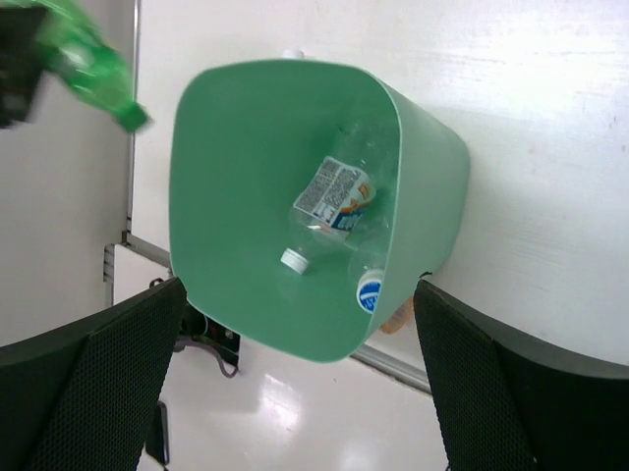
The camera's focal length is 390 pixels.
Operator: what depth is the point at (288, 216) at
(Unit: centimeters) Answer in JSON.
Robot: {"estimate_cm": 44.6}
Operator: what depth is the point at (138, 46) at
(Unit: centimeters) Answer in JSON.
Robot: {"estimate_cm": 72.9}
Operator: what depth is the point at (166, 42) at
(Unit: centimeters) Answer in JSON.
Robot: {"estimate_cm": 68.3}
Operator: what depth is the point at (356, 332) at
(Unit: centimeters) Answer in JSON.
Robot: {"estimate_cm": 30.4}
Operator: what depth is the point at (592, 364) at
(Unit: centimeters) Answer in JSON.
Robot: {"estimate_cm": 7.1}
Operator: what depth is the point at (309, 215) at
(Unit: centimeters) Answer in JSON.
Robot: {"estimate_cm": 41.9}
